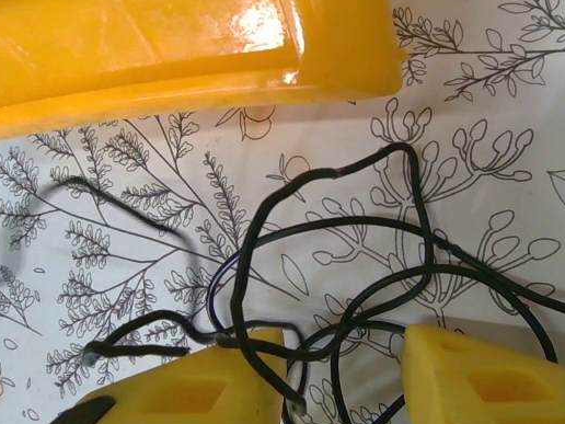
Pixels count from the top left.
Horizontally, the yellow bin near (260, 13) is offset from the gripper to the left.
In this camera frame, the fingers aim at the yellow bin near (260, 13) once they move up.
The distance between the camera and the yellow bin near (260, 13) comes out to 0.065m.
